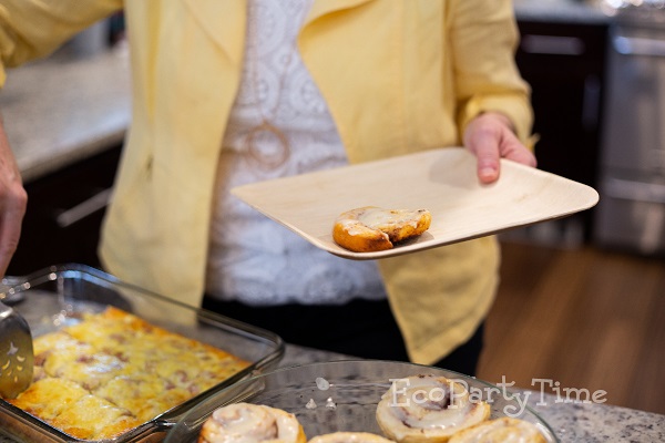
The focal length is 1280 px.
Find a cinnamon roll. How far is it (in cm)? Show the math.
Location: (378, 227)
Opposite edges: (333, 234), (431, 220)
Span in pixels = sqrt((431 - 333)**2 + (234 - 220)**2) = 99 px
True span ~ 8.6 cm
Depth = focal length * true span / span in pixels = 1280 * 8.6 / 99 = 111.2 cm
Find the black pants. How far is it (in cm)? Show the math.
Location: (345, 330)
Opposite edges: (203, 304), (478, 354)
Span in pixels = sqrt((478 - 203)**2 + (354 - 304)**2) = 280 px
True span ~ 31.7 cm
Depth = focal length * true span / span in pixels = 1280 * 31.7 / 280 = 144.9 cm
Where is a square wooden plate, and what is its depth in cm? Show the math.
Location: (418, 191)
Opposite edges: (235, 194), (597, 194)
Span in pixels = 597 - 235 = 362 px
True span ~ 34.1 cm
Depth = focal length * true span / span in pixels = 1280 * 34.1 / 362 = 120.6 cm
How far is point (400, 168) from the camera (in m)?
1.274
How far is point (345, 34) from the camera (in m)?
1.336
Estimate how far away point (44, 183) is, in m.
2.073
